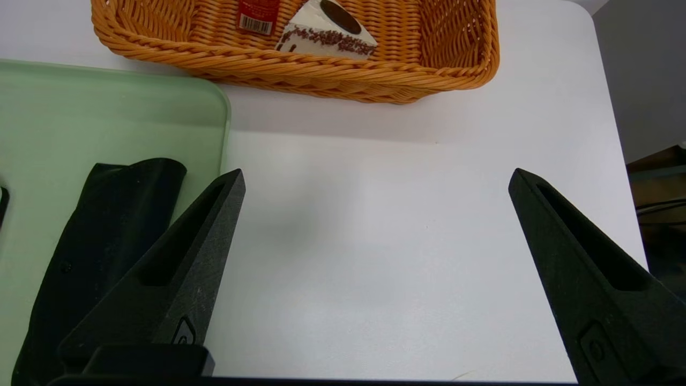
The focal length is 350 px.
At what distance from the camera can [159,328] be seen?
6.3 centimetres

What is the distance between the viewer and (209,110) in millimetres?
315

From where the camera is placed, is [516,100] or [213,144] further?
[516,100]

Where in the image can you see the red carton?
[259, 14]

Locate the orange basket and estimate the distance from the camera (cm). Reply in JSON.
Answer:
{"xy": [321, 75], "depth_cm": 24.7}

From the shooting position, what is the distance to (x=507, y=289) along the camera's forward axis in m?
0.31

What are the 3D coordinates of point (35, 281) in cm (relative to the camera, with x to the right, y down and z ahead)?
(-23.1, 6.4, 25.6)

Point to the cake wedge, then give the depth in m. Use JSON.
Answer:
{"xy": [326, 38], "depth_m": 0.268}

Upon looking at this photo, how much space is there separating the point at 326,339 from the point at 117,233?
171 mm

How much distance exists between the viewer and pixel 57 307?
0.23 m

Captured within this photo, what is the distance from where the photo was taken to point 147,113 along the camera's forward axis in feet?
1.00

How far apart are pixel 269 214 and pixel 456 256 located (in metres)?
0.17

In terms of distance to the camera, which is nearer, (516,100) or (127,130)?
(127,130)

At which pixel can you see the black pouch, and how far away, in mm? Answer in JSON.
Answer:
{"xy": [96, 242], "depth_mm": 236}

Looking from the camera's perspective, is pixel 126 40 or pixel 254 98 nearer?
pixel 126 40

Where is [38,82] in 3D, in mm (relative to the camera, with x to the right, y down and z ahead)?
(-268, -98, 300)

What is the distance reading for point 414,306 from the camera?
292 mm

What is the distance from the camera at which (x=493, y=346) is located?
291 millimetres

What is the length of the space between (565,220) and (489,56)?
0.704 feet

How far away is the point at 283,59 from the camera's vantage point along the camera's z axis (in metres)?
0.24

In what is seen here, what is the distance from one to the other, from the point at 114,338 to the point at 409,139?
1.008 ft
